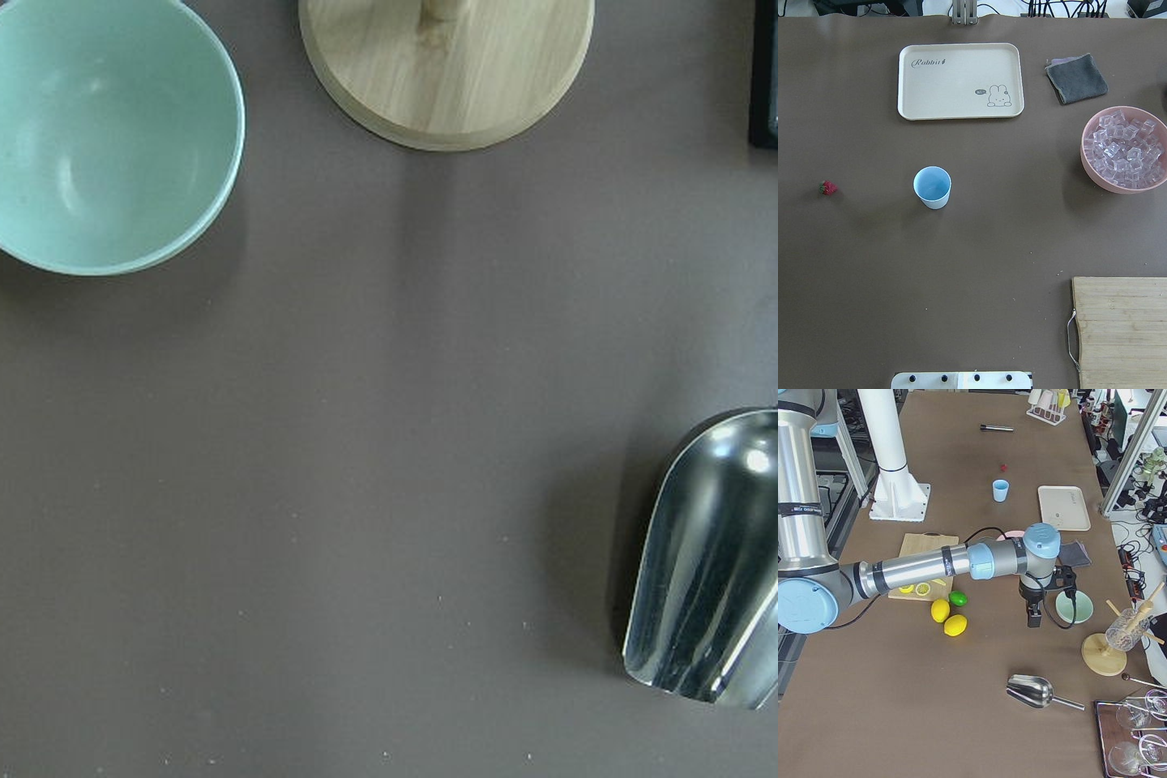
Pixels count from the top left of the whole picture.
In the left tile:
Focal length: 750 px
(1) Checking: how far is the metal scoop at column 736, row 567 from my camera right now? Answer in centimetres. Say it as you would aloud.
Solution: Thirty-five centimetres
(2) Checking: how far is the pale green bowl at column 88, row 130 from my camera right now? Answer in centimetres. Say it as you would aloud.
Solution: Thirty-six centimetres
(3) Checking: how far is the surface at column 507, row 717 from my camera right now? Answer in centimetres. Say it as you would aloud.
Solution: Thirty-seven centimetres
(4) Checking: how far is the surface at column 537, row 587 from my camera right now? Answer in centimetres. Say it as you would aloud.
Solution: Thirty-eight centimetres
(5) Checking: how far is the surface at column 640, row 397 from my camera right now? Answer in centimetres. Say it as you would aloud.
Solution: Thirty-nine centimetres
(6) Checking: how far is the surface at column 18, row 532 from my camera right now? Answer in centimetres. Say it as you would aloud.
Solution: Thirty-six centimetres
